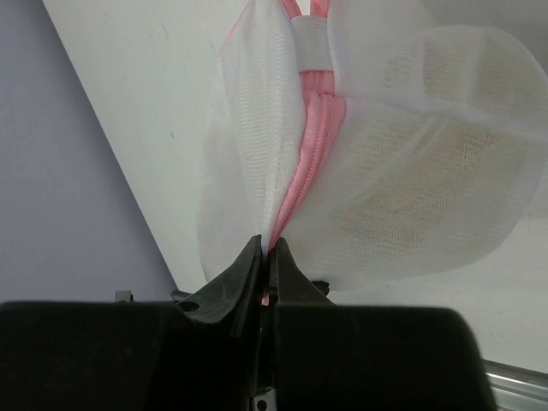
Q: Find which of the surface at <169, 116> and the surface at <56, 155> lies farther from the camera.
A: surface at <56, 155>
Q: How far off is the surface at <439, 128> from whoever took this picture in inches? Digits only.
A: 6.5
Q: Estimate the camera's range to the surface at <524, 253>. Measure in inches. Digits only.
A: 10.5
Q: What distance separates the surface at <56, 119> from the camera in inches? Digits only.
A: 24.5
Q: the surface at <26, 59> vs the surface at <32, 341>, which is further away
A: surface at <26, 59>
